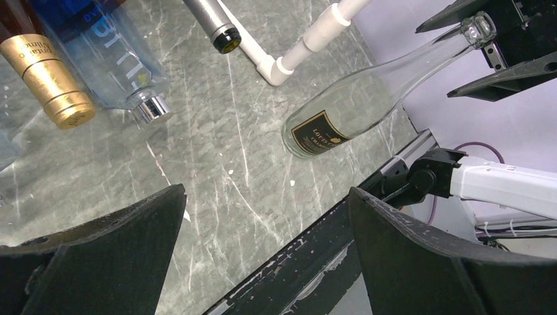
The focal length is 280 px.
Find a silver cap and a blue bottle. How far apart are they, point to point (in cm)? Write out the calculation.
Silver cap: pixel (154, 111), depth ≈ 29.0 cm
Blue bottle: pixel (89, 25), depth ≈ 31.0 cm
Difference across the image ≈ 12.8 cm
Depth difference = 31.0 - 29.0 = 2.0 cm
Distance = √(difference across the image² + depth difference²) = √(12.8² + 2.0²) = 13.0 cm
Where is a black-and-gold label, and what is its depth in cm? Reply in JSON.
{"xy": [318, 137], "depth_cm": 41.2}
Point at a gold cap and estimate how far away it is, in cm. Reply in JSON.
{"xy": [27, 52], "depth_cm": 18.9}
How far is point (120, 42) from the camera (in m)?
0.30
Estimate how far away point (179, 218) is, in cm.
14.4
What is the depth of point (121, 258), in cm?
8.9
